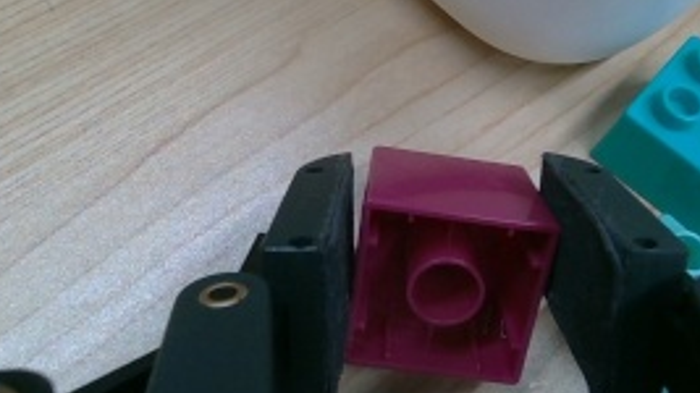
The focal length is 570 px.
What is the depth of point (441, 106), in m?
0.136
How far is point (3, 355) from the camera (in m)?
0.102
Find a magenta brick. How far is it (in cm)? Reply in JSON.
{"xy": [457, 226], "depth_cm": 8.8}
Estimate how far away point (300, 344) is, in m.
0.073
